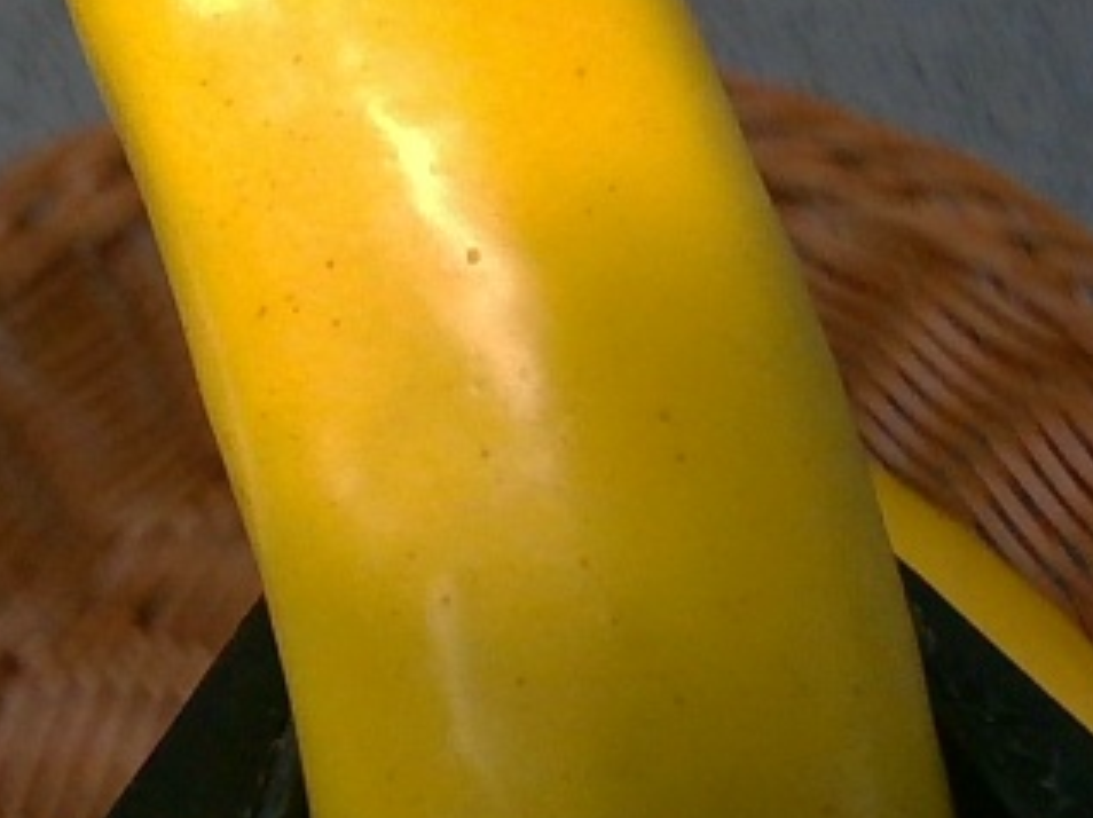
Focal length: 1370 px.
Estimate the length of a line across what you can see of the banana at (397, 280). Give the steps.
Real size ≈ 3.3 cm
Opposite edges: (189, 334), (762, 188)
Apparent size = √((762 − 189)² + (334 − 188)²) = 591 px
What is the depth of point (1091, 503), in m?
0.216
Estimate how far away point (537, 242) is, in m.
0.069
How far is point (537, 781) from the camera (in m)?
0.064
